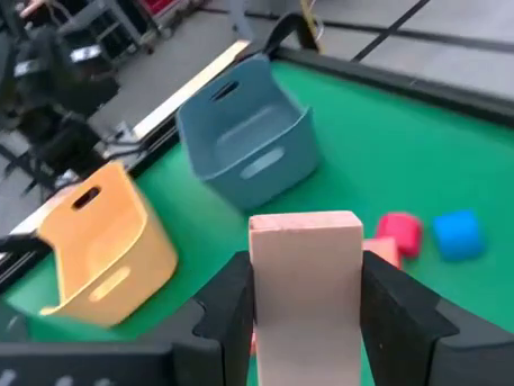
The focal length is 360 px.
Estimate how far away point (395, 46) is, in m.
1.92
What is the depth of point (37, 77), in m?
0.35
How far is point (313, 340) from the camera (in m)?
0.10
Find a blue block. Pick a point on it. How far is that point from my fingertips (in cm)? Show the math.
Where the fingertips would meet: pixel (298, 264), depth ~ 10.9 cm
Blue block: pixel (458, 235), depth ~ 27.7 cm
Ahead = object depth - fingertip depth = 27.7 - 10.9 = 16.8 cm
Right of the fingertips ~ 14.0 cm
Down from the fingertips ~ 0.7 cm
Total distance = sqrt(ahead**2 + right**2 + down**2) = sqrt(16.8**2 + 14.0**2 + 0.7**2) = 21.9 cm
